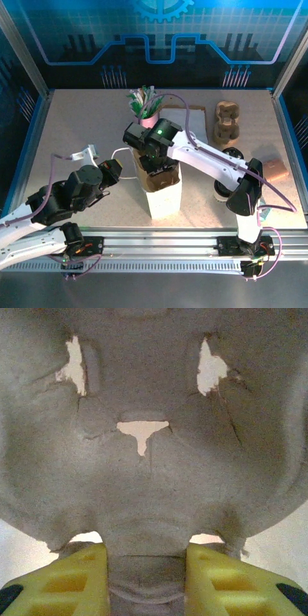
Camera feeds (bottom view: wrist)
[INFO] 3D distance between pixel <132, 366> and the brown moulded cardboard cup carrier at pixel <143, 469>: 42 mm
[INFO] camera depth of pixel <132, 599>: 83 mm
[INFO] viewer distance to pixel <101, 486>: 93 mm
